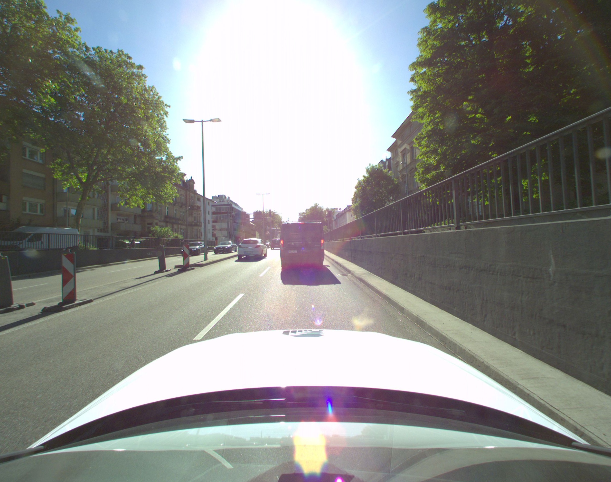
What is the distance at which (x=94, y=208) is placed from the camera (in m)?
32.2

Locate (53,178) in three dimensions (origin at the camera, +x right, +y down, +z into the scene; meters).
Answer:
(-28.17, -6.88, 26.97)

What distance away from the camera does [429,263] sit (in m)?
4.98

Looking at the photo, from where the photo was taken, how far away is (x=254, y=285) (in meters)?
7.88

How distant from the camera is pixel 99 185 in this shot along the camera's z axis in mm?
31649

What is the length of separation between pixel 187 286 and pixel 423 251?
21.8ft

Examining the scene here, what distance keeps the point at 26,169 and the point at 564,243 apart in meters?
38.3

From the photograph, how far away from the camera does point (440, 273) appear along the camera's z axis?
460cm

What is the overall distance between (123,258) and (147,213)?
1025 inches

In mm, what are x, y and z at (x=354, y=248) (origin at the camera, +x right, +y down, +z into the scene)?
(2279, 325, 11645)

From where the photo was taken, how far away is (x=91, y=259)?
1637 centimetres

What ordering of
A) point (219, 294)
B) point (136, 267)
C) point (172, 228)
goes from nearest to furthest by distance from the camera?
point (219, 294) < point (136, 267) < point (172, 228)

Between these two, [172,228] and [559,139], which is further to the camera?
[172,228]

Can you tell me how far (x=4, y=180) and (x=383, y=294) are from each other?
1404 inches

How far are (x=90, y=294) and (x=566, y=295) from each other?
9.39m

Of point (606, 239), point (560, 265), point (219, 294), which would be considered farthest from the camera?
point (219, 294)

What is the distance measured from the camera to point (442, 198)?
5.04m

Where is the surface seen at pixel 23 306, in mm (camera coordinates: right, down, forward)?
(-6331, 1446, 5476)

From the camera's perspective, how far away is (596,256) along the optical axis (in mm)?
2173

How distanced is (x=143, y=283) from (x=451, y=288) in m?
8.80

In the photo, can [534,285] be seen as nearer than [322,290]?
Yes

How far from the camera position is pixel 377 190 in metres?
41.4
